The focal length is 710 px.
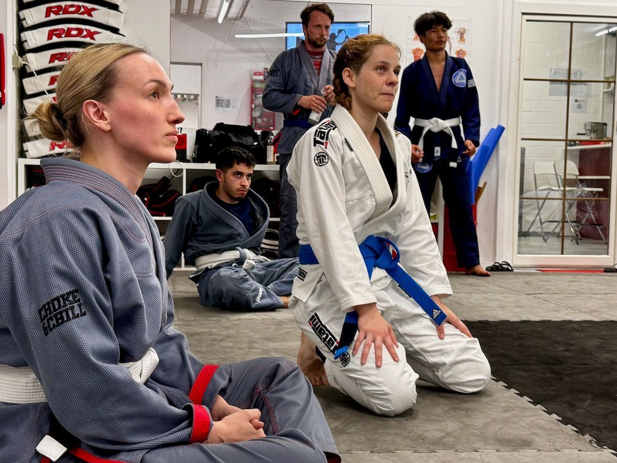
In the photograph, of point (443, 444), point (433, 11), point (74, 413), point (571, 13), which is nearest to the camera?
point (74, 413)

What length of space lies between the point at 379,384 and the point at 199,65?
4511mm

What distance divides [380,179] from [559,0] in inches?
192

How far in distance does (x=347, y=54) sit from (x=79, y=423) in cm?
169

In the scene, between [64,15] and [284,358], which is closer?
[284,358]

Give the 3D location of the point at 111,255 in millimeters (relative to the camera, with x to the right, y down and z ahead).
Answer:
(-308, 38, 1116)

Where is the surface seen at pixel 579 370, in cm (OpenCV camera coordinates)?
(103, 53, 272)

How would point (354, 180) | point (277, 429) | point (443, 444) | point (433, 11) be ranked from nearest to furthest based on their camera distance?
point (277, 429)
point (443, 444)
point (354, 180)
point (433, 11)

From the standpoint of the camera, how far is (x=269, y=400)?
143 centimetres

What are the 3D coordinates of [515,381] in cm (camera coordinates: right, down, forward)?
(74, 54, 256)

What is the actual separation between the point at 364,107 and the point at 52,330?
1562mm

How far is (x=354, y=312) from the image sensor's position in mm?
2172

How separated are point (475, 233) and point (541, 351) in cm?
276

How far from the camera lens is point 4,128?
5.44m

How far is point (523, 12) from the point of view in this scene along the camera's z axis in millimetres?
6287

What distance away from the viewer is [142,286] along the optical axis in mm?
1201

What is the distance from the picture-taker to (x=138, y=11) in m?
5.95

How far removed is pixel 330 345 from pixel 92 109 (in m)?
1.21

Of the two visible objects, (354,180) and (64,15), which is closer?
(354,180)

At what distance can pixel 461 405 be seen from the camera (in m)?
2.28

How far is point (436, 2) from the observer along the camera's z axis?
20.6 ft

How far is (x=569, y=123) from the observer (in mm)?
6461
